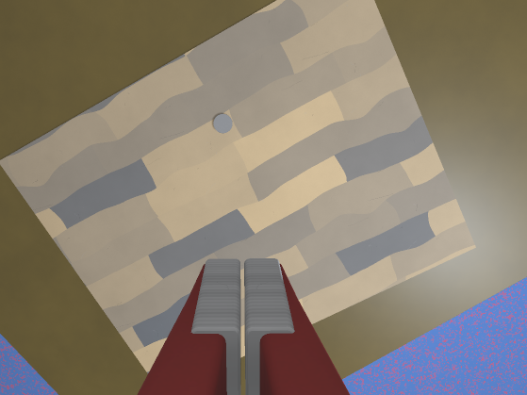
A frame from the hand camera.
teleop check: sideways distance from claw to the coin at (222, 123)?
left by 0.7 inches
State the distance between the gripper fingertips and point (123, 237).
~12.3 inches
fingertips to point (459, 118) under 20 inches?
yes
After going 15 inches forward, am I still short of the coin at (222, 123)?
no
